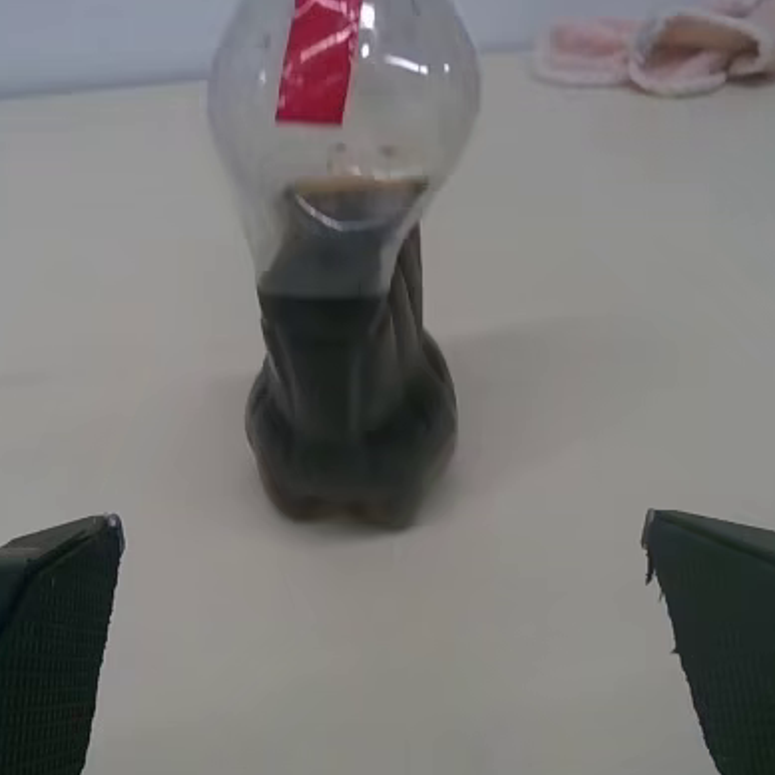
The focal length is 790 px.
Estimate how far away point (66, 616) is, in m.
0.084
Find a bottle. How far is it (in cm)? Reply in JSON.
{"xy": [347, 84], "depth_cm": 14.5}
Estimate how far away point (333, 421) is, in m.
0.184
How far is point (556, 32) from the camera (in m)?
0.571
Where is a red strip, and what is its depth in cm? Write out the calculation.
Pixel: (315, 62)
Edges: (287, 48), (354, 58)
Apparent size = sqrt((354 - 287)^2 + (58 - 48)^2) = 68 px
Actual size ≈ 1.3 cm
Depth = focal length * actual size / apparent size = 790 * 1.3 / 68 = 15.1 cm
